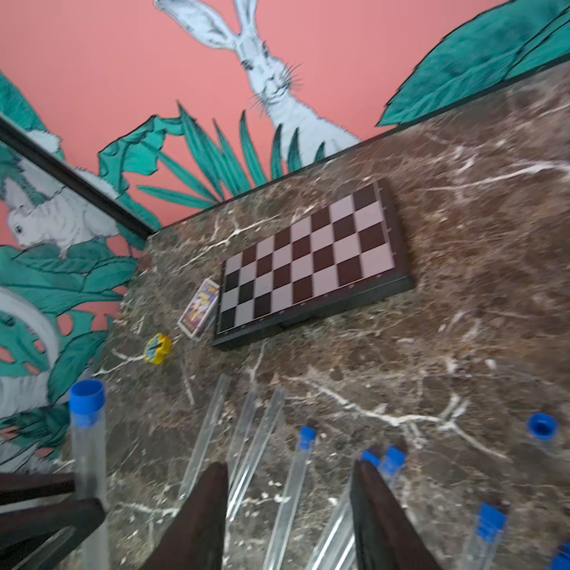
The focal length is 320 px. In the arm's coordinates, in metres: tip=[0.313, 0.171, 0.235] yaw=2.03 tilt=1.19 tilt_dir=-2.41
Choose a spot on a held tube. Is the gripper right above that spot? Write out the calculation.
Held tube: pixel (87, 459)
Spot straight below the gripper: (451, 521)
Offset right in the picture ≈ -0.128 m
Offset up in the picture ≈ 0.018 m
Picture right, in the arm's axes = (cos(yaw), sin(yaw)) = (cos(2.03), sin(2.03)) = (-0.443, 0.896)
Picture up, in the arm's axes = (-sin(yaw), cos(yaw)) = (-0.896, -0.443)
Move = offset right · picture right + offset up · picture up = -0.128 · (-0.443, 0.896) + 0.018 · (-0.896, -0.443) = (0.041, -0.123) m
Target = tip + move = (0.313, 0.171) + (0.041, -0.123) = (0.354, 0.048) m
Length of the move = √(0.041² + (-0.123)²) = 0.130 m
Lined up (within 0.02 m)? 0.130 ≥ 0.02, so no
